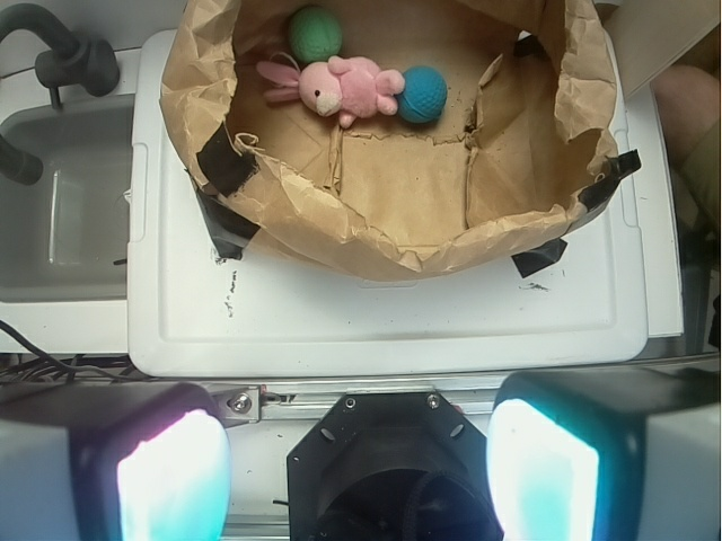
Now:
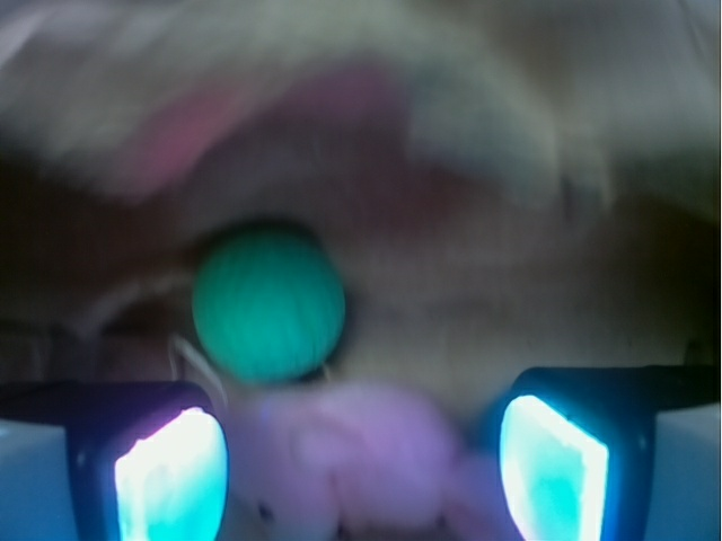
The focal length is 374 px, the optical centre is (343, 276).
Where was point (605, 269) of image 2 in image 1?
[450, 43]
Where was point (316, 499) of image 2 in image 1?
[335, 88]
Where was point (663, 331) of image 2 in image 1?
[473, 69]
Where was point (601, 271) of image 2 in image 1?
[448, 43]
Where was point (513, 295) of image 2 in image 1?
[412, 52]
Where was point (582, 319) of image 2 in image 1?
[439, 62]
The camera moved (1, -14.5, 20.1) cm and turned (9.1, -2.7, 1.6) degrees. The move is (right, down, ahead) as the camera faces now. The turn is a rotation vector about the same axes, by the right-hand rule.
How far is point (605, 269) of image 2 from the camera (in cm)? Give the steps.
Same point in image 1: (450, 43)
Lens distortion: too large to triangulate
Depth ≈ 12.2 cm
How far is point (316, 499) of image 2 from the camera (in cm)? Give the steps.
Same point in image 1: (335, 88)
Lens distortion: too large to triangulate
Depth ≈ 8.5 cm
